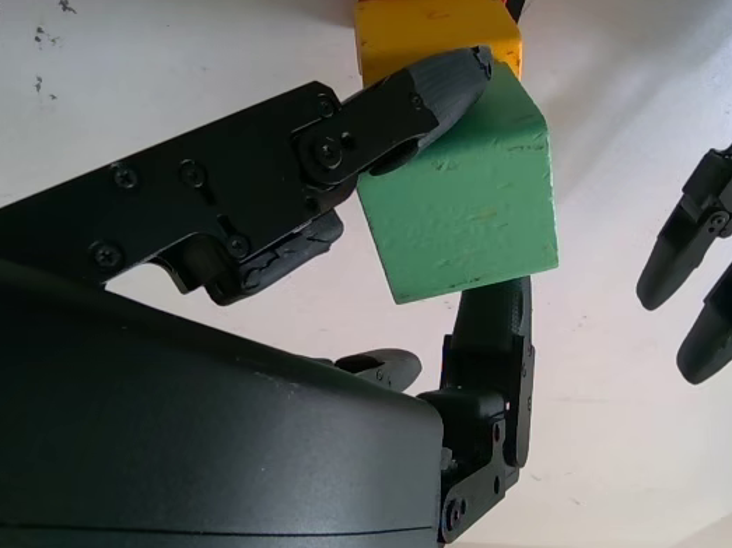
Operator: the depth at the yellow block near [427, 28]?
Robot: 6.4 in
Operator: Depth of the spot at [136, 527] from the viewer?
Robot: 2.2 in
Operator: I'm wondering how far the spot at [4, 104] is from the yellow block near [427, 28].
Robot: 8.1 in
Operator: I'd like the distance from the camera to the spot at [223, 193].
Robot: 3.3 in
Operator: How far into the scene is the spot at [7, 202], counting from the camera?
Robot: 11.5 in
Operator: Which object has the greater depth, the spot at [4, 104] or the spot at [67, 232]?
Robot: The spot at [4, 104]
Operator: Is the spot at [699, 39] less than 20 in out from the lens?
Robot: Yes
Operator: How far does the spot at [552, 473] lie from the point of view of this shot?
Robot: 19.4 in
